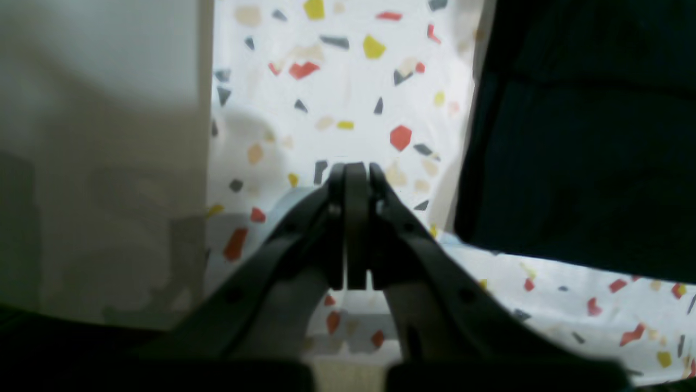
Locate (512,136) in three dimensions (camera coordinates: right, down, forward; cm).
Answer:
(8.9, -3.5, 16.5)

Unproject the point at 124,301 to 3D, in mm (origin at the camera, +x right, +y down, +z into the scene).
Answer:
(-144, 64, 184)

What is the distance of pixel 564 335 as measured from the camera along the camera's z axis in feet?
0.58

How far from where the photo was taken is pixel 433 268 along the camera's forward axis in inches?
2.86

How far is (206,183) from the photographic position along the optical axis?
160mm

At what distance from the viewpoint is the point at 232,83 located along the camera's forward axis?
155 millimetres

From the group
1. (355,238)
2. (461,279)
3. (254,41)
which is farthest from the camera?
(254,41)

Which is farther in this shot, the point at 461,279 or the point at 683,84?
the point at 683,84

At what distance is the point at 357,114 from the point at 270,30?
63 mm

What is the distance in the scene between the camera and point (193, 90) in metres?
0.17

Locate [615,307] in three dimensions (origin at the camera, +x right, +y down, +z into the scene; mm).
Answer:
(157, 65, 175)

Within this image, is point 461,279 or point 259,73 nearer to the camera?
point 461,279

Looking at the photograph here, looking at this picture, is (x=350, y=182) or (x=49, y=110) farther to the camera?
(x=49, y=110)

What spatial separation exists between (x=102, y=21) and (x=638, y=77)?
29.3 centimetres

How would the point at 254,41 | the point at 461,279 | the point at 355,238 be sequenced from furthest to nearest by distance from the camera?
the point at 254,41 > the point at 355,238 > the point at 461,279

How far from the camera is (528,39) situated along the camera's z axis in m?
0.16

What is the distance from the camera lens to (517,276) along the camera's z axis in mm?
176

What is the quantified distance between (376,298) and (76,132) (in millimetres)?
199

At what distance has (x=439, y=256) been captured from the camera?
77mm

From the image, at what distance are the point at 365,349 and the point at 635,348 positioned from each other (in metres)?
0.17

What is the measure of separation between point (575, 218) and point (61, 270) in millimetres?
312

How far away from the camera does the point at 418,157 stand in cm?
16.9

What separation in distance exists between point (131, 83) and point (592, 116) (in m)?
0.26
